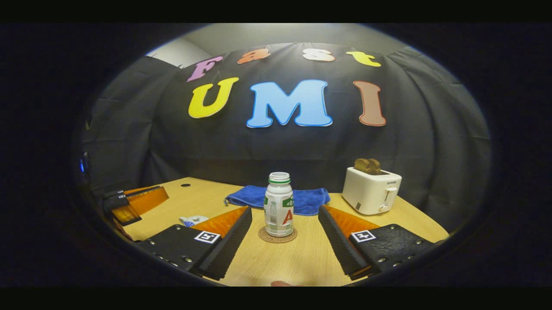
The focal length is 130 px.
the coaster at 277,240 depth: 0.241m
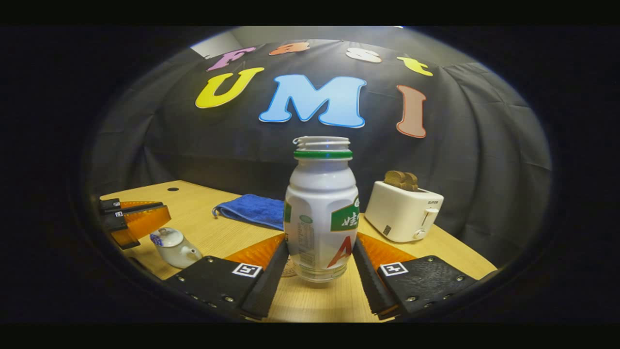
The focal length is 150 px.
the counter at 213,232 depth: 0.239m
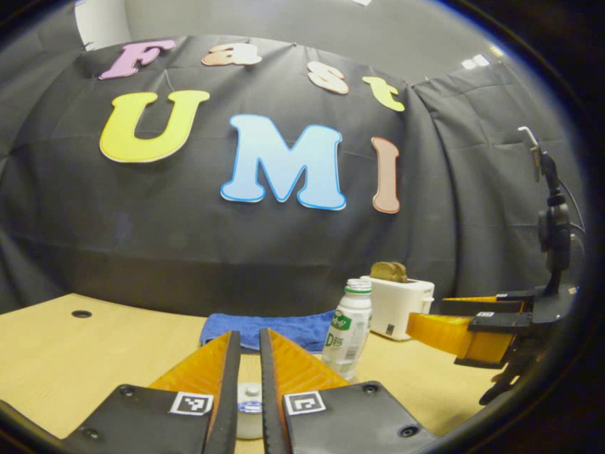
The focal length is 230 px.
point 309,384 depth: 0.076m
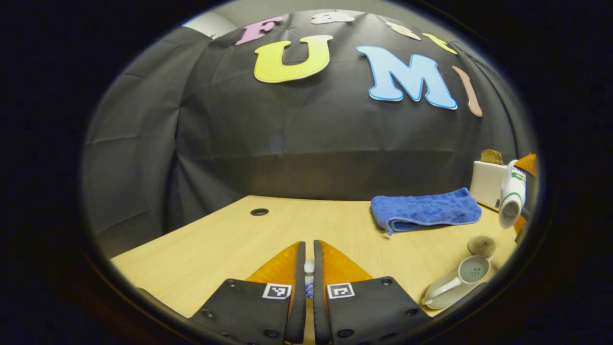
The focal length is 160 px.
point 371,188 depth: 0.502m
